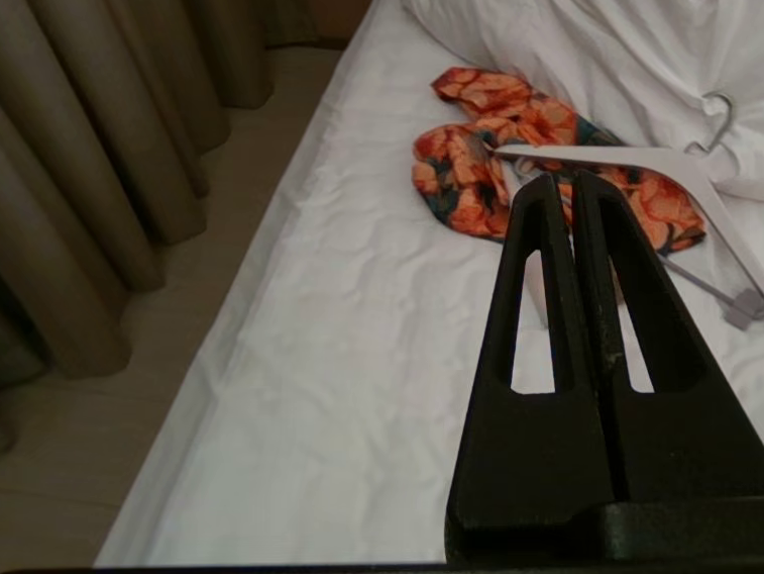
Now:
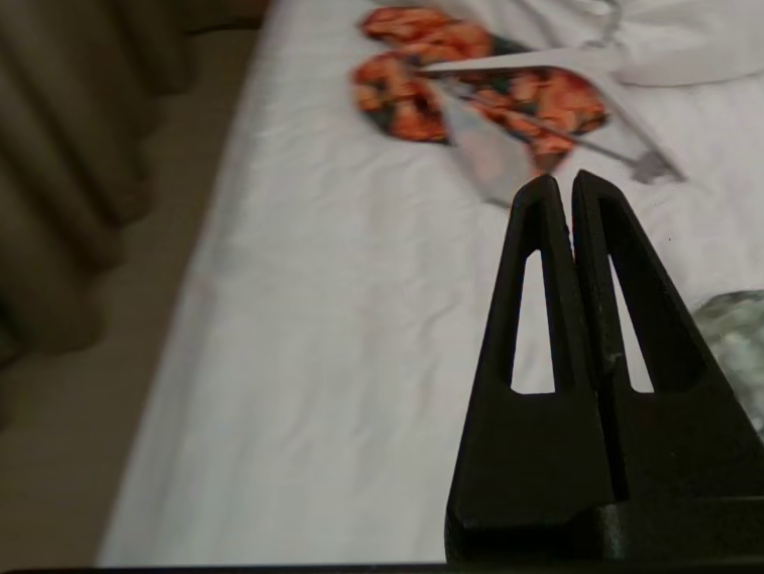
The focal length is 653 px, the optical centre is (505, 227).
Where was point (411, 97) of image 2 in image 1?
[476, 184]
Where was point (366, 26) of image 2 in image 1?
[440, 87]
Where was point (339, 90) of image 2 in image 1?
[398, 160]
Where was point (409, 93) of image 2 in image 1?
[475, 178]
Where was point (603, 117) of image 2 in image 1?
[697, 235]
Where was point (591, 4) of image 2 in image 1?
[702, 101]
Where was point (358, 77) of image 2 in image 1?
[422, 149]
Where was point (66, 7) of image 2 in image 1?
[144, 18]
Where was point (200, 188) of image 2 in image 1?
[254, 213]
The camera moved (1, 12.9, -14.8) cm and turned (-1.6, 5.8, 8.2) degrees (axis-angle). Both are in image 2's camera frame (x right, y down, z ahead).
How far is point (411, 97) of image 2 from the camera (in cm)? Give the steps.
Match in image 1: (476, 184)
Lens distortion: small
With the camera's turn undone = (476, 184) rotated by (1.6, -5.8, -8.2) degrees = (402, 175)
Disparity in y = 175 − 97 = 78 px
Pixels from centre = 175 − 227 = -52 px
Depth = (focal length × move down − pixels from centre × move ahead) ÷ disparity = (653 × 12.9 − (-52) × (-14.8)) ÷ 78 = (8423.7 − 769.6) ÷ 78 = 7654.1 ÷ 78 = 98.1 cm
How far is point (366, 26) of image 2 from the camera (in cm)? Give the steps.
Match in image 1: (440, 87)
Lens distortion: small
With the camera's turn undone = (440, 87) rotated by (1.6, -5.8, -8.2) degrees = (351, 81)
Disparity in y = 81 − 26 = 55 px
Pixels from centre = 81 − 227 = -146 px
Depth = (focal length × move down − pixels from centre × move ahead) ÷ disparity = (653 × 12.9 − (-146) × (-14.8)) ÷ 55 = (8423.7 − 2160.8) ÷ 55 = 6262.9 ÷ 55 = 113.9 cm
